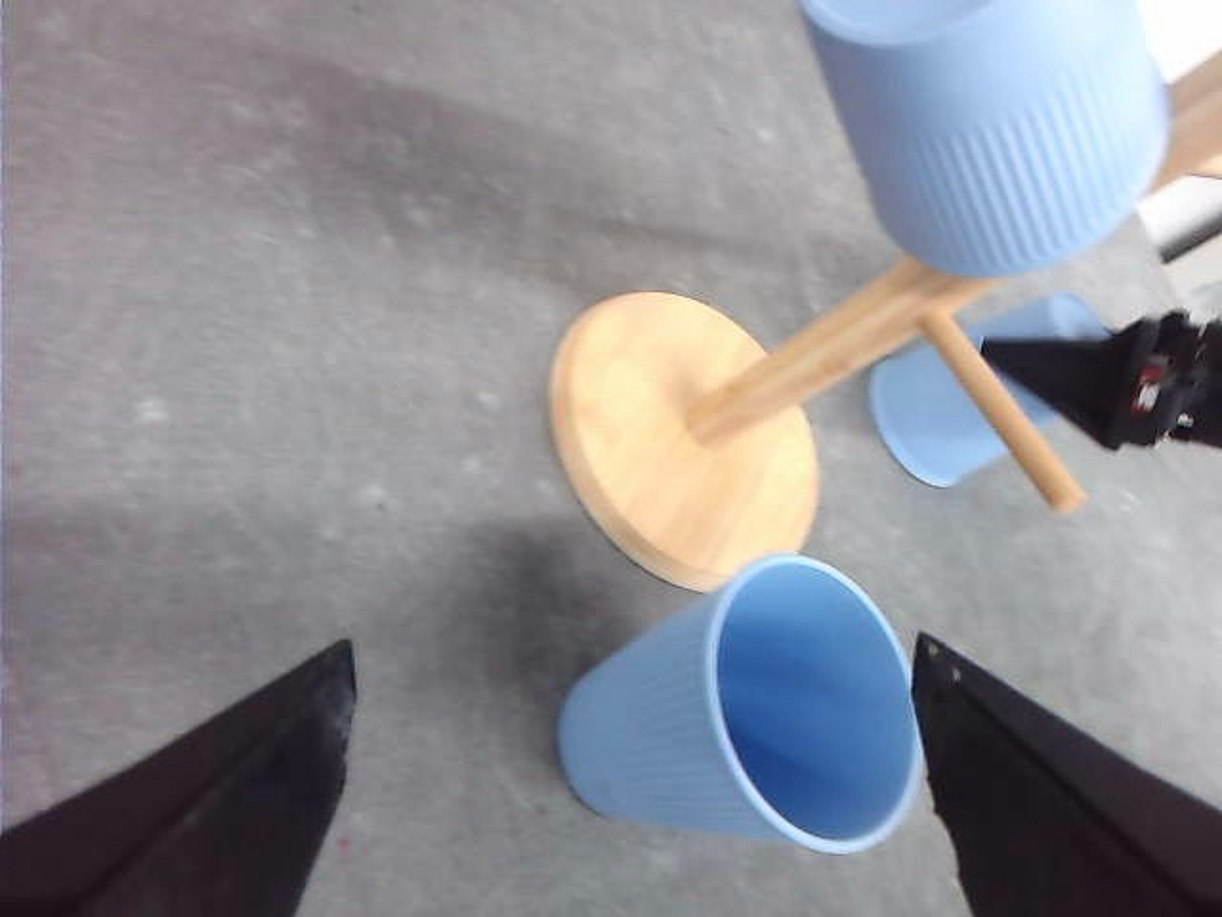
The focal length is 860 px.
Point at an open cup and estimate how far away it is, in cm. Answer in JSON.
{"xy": [743, 709], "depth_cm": 33.0}
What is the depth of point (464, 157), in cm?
41.0
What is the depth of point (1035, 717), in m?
0.102
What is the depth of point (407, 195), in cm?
38.2
